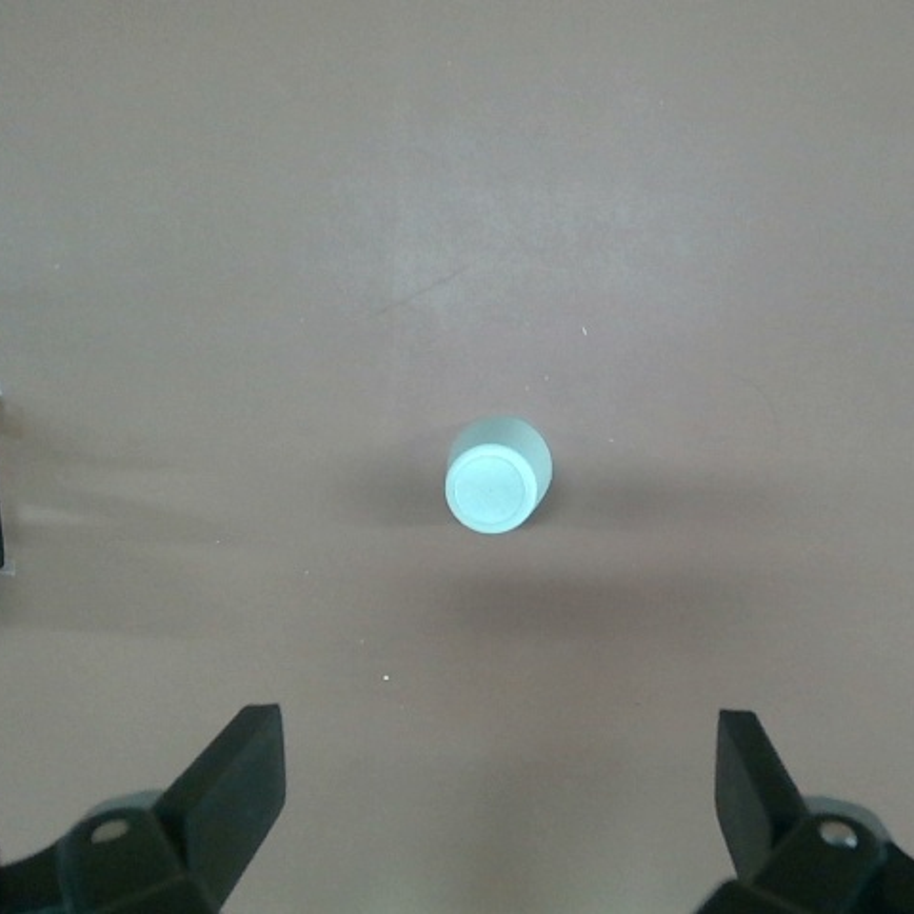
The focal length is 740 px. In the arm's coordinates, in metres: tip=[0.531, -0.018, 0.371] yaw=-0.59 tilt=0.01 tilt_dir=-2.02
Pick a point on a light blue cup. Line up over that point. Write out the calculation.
Light blue cup: pixel (499, 467)
Where the gripper would land: (534, 498)
Error right in the image ~ -0.021 m
Error up in the image ~ 0.020 m
Image right, in the arm's axes = (cos(yaw), sin(yaw)) = (cos(-0.59), sin(-0.59)) = (0.831, -0.556)
Image up, in the arm's axes = (-sin(yaw), cos(yaw)) = (0.556, 0.831)
Move = error right * image right + error up * image up = -0.021 * (0.831, -0.556) + 0.020 * (0.556, 0.831) = (-0.006, 0.028) m
Goal = tip + move = (0.531, -0.018) + (-0.006, 0.028) = (0.525, 0.010) m
Length of the move = sqrt((-0.006)**2 + 0.028**2) = 0.029 m
Already lined up (within 0.02 m)? 0.029 >= 0.02, so no
